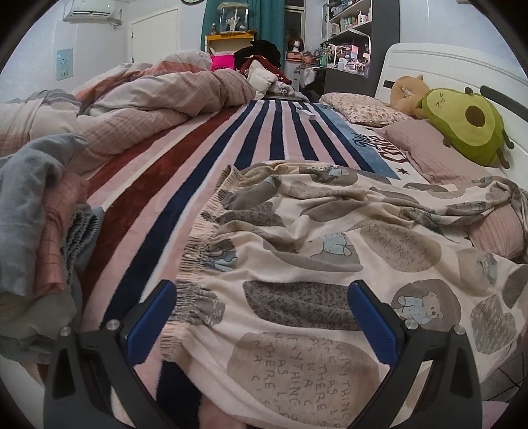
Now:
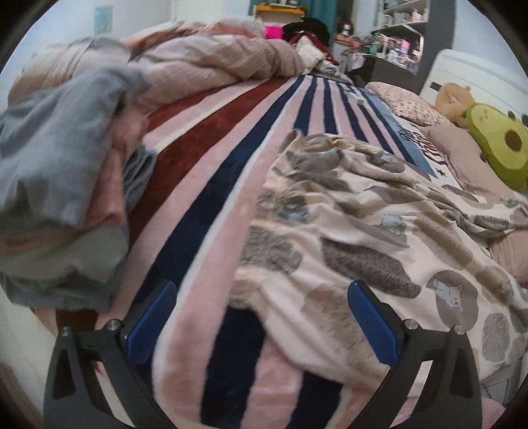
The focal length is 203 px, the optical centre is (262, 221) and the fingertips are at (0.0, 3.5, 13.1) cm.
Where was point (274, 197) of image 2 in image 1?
[199, 245]
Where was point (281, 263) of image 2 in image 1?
[203, 316]
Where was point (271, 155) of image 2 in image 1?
[208, 196]
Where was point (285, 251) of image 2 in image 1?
[208, 303]
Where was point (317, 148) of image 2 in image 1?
[256, 179]
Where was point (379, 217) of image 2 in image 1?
[320, 243]
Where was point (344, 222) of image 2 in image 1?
[276, 260]
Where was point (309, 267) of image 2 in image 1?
[233, 317]
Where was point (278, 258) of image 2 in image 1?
[200, 312]
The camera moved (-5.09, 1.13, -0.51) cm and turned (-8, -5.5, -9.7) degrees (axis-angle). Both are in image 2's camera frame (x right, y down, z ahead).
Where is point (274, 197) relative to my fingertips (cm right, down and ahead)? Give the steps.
Match in image 1: (199, 245)
Lens distortion: small
Corrected for the turn = (199, 245) rotated by (8, 5.5, 9.7) degrees = (219, 207)
Parallax in x = 219 - 274 = -55 px
Pixels from centre = 219 - 262 = -43 px
Depth = (focal length × move right - pixels from centre × move ahead) / parallax = (203 × (-5.09) - (-43) × (-0.51)) / (-55) = (-1033.27 - 21.93) / (-55) = -1055.2 / (-55) = 19.2 cm
Right of the camera = (x - centre x) × depth / focal length = (274 - 262) × 19.2 / 203 = 1.1 cm
Down from the camera = (y - centre y) × depth / focal length = (197 - 221) × 19.2 / 203 = -2.3 cm
From the fingertips = (right, down, depth) - fingertips = (1.1, -2.3, 19.2) - (0.0, 3.5, 13.1) = (1.1, -5.8, 6.1) cm
Between the fingers? no
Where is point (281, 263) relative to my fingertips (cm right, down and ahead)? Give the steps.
Match in image 1: (203, 316)
Lens distortion: too large to triangulate
Depth ≈ 14.3 cm
Right of the camera = (x - centre x) × depth / focal length = (281 - 262) × 14.3 / 203 = 1.3 cm
Down from the camera = (y - centre y) × depth / focal length = (263 - 221) × 14.3 / 203 = 3.0 cm
From the fingertips = (right, down, depth) - fingertips = (1.3, 3.0, 14.3) - (0.0, 3.5, 13.1) = (1.3, -0.5, 1.2) cm
Between the fingers? maybe
